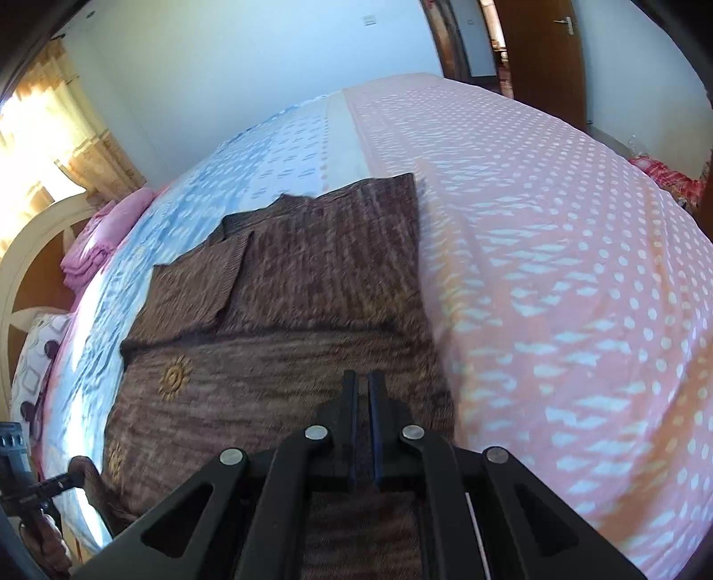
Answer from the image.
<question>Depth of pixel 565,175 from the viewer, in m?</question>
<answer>0.217m</answer>
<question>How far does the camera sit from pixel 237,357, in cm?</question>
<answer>21.8cm</answer>
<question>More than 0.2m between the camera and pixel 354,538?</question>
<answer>no</answer>
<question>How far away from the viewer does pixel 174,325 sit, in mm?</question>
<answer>274mm</answer>
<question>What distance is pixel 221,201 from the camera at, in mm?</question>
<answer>480mm</answer>
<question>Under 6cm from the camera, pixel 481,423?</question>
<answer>no</answer>
